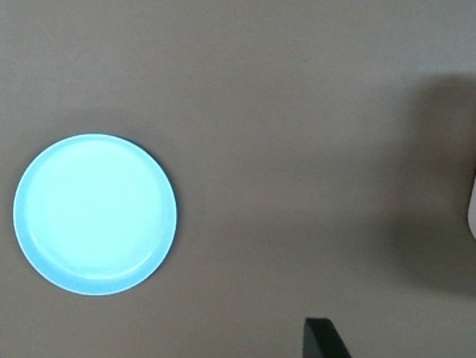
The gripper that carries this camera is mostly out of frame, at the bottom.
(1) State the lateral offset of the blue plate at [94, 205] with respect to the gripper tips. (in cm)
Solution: Left 9.4 cm
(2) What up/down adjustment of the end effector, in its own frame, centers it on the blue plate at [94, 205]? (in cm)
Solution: Down 3.8 cm
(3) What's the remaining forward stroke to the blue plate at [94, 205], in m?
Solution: 0.435 m
